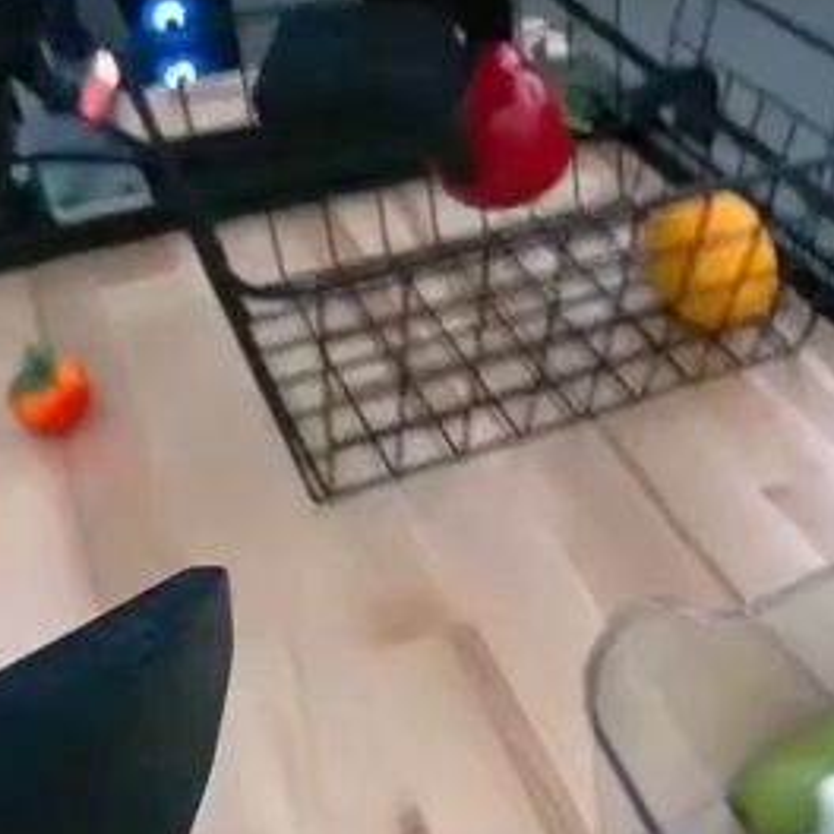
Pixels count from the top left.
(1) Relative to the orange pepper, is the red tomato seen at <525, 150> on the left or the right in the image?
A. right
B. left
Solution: A
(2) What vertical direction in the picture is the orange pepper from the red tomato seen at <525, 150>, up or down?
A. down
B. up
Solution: A
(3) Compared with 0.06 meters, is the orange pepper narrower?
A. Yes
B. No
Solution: A
